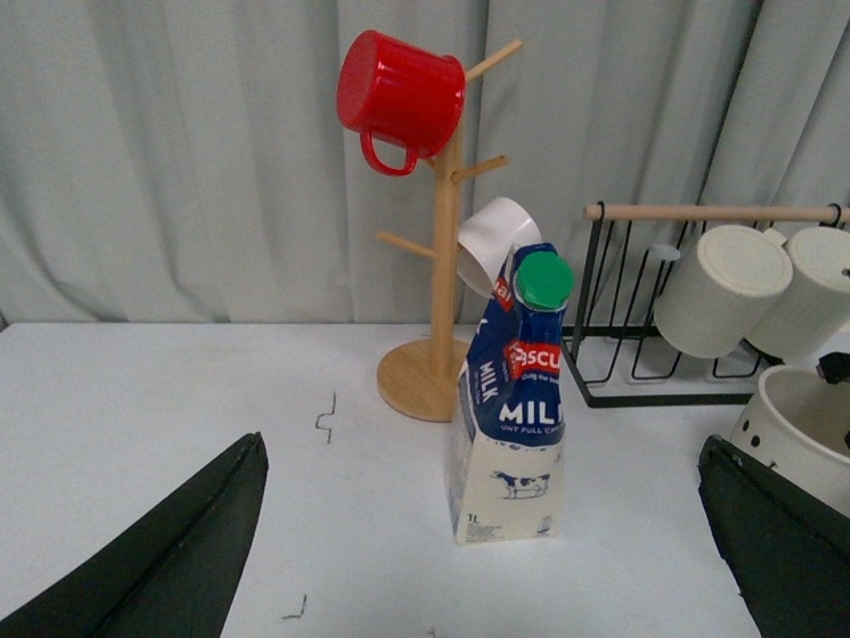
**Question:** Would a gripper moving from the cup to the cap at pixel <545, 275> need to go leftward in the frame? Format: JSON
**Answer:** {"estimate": "no"}

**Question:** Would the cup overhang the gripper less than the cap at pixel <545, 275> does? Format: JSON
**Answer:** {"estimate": "no"}

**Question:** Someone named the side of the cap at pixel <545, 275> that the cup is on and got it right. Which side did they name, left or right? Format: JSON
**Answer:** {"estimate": "left"}

